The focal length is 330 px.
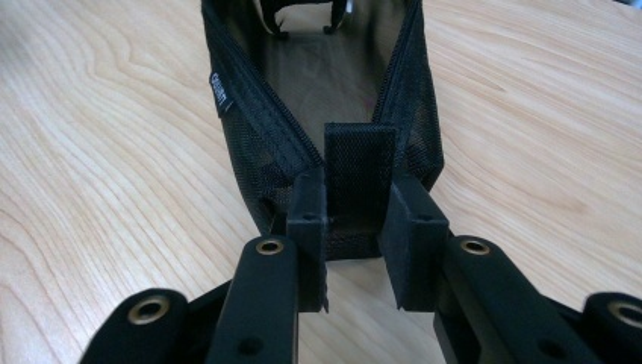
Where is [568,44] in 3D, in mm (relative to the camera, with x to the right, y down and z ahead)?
(195, -107, 257)

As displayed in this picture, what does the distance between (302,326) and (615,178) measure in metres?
0.185

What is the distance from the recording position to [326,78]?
0.746 feet

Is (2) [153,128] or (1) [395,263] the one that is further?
(2) [153,128]

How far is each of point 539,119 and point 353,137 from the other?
0.598 ft

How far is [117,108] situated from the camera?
21.3cm

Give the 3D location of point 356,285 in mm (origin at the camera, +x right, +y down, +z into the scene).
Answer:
(16, 46, 144)

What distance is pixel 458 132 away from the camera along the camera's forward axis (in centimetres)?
19.9

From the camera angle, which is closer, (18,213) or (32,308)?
(32,308)

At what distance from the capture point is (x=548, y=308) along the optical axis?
0.177 ft

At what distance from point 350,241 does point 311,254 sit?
0.162 ft

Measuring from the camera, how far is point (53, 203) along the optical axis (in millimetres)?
170

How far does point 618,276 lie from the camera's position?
146mm

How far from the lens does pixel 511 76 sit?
232 millimetres

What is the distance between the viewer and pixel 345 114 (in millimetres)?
206

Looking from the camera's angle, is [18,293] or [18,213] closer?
[18,293]

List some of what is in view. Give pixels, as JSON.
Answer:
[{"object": "mesh pouch", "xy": [333, 84]}, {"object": "small label", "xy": [221, 94]}]
